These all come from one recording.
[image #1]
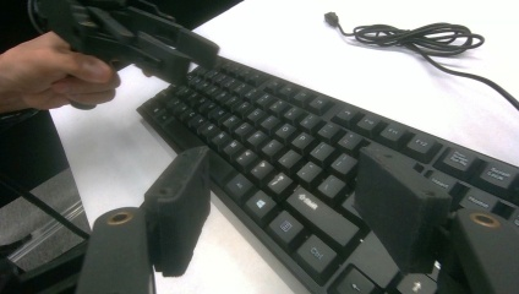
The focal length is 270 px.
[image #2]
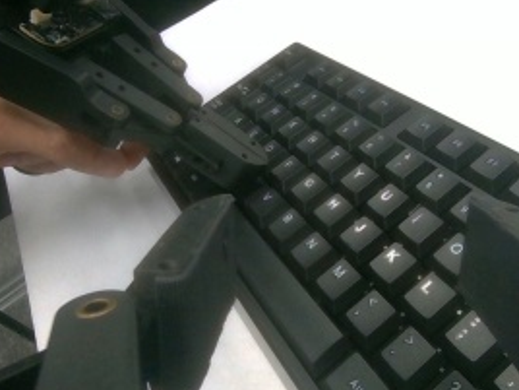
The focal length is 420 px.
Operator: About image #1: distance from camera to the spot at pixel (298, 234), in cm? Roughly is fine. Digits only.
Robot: 15
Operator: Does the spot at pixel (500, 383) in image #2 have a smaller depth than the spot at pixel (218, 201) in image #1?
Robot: yes
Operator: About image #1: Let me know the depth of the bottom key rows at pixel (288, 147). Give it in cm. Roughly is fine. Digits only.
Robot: 21
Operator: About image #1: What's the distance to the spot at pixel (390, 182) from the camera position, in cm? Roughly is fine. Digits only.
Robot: 8
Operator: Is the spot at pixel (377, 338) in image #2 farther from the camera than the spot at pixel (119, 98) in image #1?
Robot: no
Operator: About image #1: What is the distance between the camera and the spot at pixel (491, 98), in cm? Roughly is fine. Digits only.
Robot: 21
